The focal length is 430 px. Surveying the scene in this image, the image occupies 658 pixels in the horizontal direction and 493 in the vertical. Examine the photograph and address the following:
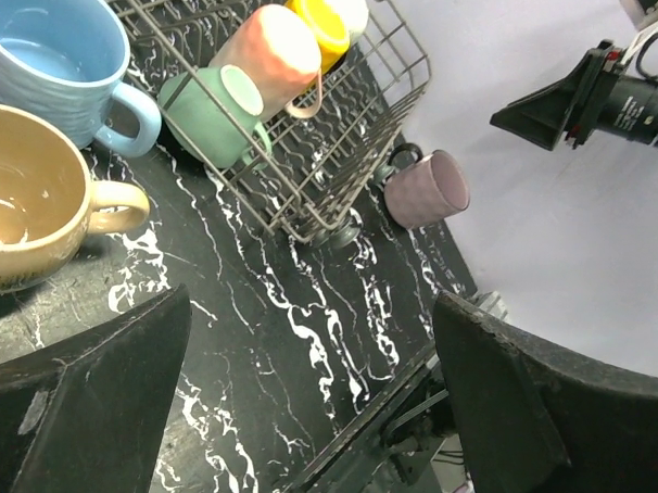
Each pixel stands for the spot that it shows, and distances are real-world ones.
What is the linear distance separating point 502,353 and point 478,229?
66.2 cm

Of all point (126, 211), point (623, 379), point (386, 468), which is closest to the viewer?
point (623, 379)

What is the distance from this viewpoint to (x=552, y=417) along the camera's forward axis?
0.075 m

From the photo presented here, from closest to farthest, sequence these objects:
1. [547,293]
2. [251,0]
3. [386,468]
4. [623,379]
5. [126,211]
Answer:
[623,379]
[126,211]
[386,468]
[251,0]
[547,293]

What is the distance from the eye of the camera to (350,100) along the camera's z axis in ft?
2.060

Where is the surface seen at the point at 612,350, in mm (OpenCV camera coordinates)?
(434, 158, 658)

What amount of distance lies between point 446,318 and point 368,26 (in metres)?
0.709

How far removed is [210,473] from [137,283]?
15.7 cm

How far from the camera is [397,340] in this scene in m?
0.527

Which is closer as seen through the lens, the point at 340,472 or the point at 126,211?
the point at 126,211

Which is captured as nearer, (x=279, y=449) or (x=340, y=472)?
(x=279, y=449)

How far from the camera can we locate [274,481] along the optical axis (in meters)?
0.355

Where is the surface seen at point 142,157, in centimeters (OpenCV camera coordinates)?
(-16.4, -7.8, 36.8)

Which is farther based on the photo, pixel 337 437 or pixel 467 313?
pixel 337 437

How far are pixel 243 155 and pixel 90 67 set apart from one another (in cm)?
14.7

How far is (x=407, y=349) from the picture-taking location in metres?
0.535

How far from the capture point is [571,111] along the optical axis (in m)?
0.437

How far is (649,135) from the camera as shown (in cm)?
42.2

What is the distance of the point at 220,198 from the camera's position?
0.413 meters

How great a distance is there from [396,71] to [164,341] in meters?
0.682

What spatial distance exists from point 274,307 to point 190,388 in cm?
11.2

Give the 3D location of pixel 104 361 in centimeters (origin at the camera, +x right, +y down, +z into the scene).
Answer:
(-4.8, 2.5, 8.9)

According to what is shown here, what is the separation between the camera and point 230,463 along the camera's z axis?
33.4cm
